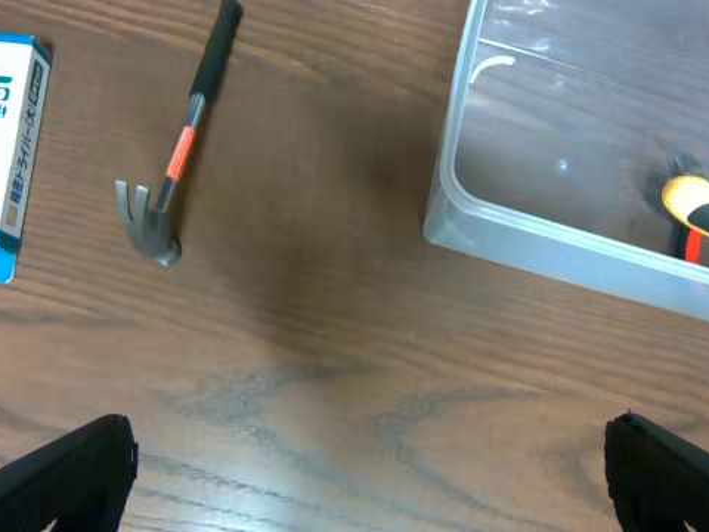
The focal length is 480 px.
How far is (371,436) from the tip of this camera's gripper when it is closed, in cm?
19.6

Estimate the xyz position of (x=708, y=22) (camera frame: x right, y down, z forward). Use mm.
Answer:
(282, -194, 367)

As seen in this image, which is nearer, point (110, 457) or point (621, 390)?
point (110, 457)

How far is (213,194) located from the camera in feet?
1.000

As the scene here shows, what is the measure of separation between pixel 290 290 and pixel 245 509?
0.125m

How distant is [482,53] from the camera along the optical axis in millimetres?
344

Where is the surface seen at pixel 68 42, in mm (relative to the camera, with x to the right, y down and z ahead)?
(-188, -148, 321)

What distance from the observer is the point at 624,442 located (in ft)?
0.285

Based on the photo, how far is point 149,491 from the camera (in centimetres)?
26.5

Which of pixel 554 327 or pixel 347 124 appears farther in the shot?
pixel 347 124

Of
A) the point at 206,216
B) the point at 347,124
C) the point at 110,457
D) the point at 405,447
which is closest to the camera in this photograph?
the point at 110,457

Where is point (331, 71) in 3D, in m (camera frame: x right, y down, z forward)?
(-0.016, -0.134, 0.331)

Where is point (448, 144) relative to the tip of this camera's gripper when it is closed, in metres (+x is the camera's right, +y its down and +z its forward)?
(0.040, -0.089, 0.122)

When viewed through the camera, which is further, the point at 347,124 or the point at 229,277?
the point at 347,124

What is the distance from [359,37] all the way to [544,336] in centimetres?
24.1

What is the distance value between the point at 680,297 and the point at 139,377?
12.67 inches

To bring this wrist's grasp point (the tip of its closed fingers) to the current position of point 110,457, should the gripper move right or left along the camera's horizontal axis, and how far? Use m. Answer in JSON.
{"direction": "left", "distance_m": 0.048}

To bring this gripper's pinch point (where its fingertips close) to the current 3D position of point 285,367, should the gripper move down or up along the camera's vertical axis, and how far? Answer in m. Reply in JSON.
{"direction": "down", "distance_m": 0.026}

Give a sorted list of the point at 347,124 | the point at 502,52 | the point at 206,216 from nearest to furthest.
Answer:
the point at 206,216, the point at 347,124, the point at 502,52

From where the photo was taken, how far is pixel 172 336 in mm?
284

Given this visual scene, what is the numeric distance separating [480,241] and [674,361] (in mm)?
157

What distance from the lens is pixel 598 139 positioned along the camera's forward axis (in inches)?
13.21

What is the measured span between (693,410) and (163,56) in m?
0.417

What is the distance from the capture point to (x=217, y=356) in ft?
0.928

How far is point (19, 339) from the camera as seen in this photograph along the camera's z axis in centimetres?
27.7

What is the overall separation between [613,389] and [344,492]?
7.03 inches

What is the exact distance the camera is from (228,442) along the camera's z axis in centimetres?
27.3
